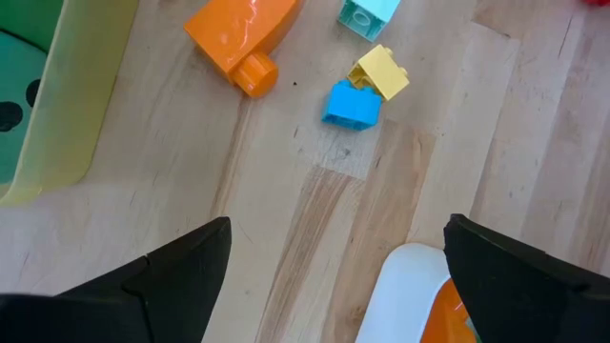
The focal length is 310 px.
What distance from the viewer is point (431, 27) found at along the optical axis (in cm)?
22.9

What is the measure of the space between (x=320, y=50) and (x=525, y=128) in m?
0.171

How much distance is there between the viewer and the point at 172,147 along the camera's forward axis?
0.695ft

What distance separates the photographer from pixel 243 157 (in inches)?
8.54

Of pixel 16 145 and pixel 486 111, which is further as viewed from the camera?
pixel 486 111

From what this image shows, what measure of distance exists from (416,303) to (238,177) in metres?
0.136

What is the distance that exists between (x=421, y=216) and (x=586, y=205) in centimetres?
14.0

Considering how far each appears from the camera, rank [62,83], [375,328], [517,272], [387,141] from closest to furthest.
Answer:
[517,272], [62,83], [375,328], [387,141]

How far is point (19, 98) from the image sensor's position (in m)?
0.165

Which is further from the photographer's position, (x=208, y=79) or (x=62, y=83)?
(x=208, y=79)

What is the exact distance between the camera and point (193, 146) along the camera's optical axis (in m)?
0.213

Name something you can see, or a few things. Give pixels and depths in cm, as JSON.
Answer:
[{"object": "blue block", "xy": [352, 105], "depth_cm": 19.2}, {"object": "yellow block", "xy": [382, 70], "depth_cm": 19.4}, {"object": "orange block", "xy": [238, 34], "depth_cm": 18.3}]

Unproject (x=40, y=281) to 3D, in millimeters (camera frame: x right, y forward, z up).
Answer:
(-179, 205, -72)

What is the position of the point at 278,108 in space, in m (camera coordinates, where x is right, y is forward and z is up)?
(-0.020, 0.219, 0.047)

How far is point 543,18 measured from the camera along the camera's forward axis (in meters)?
0.238

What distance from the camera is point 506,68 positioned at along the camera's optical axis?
0.236 metres

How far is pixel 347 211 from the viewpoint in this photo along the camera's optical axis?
8.90 inches

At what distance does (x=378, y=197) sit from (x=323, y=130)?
64mm
